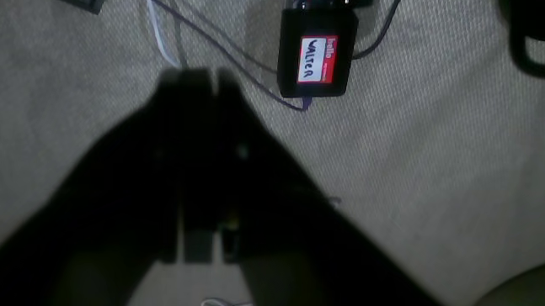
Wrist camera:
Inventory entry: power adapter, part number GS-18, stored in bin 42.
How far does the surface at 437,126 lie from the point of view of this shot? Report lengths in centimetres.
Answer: 77.0 centimetres
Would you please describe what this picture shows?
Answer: A close-up view of a grey woven fabric surface with a small black box-like device bearing a red-and-white label, some thin cables, and a large dark, blurry shape in the foreground.
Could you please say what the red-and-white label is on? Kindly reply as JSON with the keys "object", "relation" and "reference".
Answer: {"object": "red-and-white label", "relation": "on", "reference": "black box-like device"}
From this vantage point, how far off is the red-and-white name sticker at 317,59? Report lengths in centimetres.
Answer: 55.2 centimetres
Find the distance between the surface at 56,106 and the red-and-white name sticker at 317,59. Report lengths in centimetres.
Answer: 38.4 centimetres
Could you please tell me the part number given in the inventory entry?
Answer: The part number is GS-18.
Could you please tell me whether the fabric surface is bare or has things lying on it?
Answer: It has things on it
